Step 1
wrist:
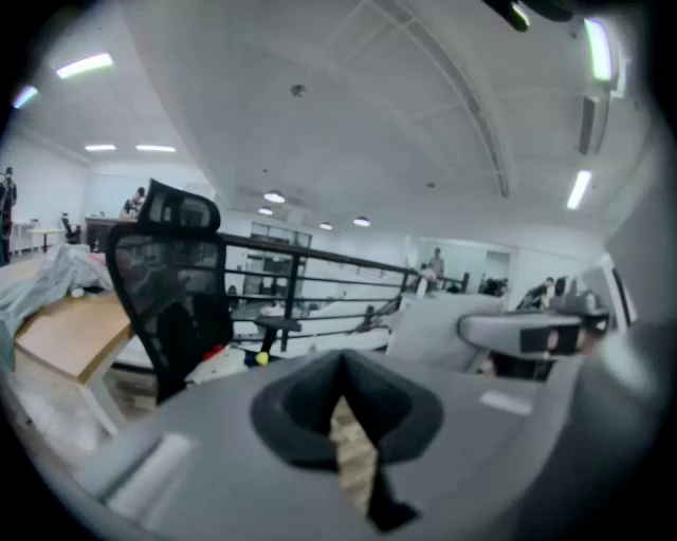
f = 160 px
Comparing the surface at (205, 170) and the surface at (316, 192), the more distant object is the surface at (316, 192).
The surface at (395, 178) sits 3.53 m from the camera.
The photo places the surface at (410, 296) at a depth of 1.63 m.
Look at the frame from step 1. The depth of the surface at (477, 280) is 4.08 m.
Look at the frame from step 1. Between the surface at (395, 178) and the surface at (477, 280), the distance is 3.95 m.
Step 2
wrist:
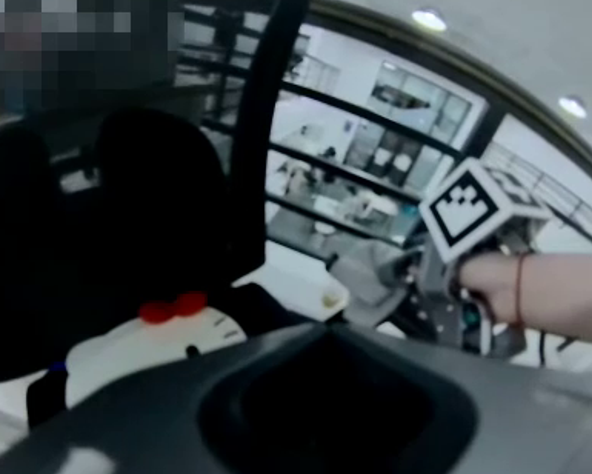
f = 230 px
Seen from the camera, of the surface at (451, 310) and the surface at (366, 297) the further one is the surface at (366, 297).
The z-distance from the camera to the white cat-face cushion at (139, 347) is 0.26 m.
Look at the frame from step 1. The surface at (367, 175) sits 3.67 m from the camera.
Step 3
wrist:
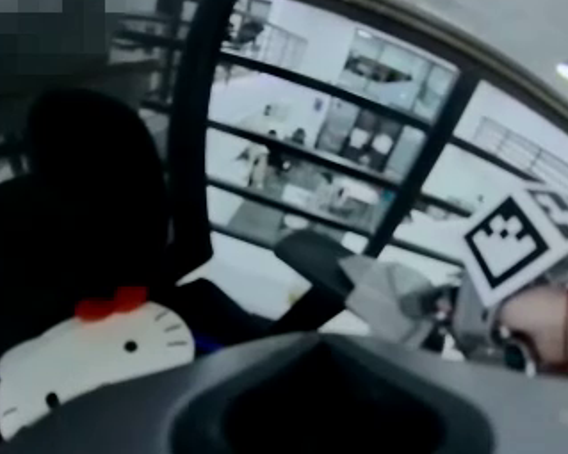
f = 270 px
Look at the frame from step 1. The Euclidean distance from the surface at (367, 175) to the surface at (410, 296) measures 3.40 m.
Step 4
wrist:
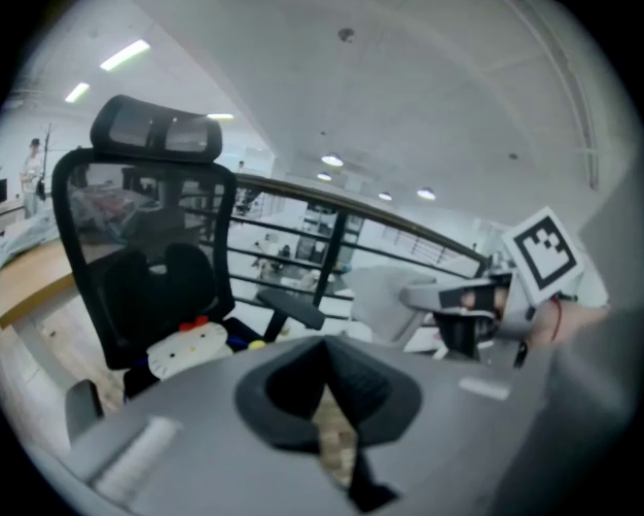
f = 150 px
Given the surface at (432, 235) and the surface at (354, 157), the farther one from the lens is the surface at (354, 157).
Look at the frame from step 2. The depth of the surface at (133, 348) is 0.26 m.
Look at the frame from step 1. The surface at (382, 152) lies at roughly 2.87 m from the camera.
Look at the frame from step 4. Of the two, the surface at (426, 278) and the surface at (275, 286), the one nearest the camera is the surface at (426, 278).
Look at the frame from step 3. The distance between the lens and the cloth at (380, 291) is 0.30 m.
